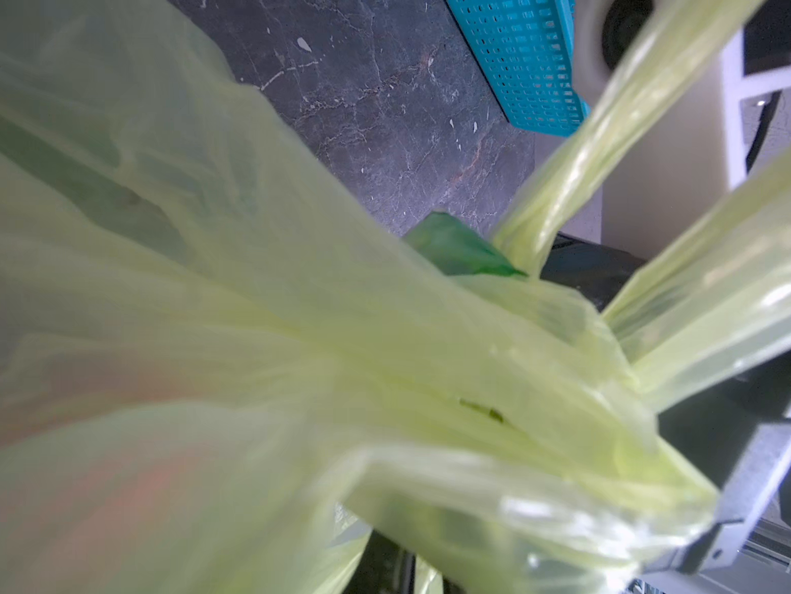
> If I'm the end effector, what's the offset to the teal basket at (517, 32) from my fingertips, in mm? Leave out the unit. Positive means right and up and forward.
76, 142, 293
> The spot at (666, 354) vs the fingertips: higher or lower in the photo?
higher
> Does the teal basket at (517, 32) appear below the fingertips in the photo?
no
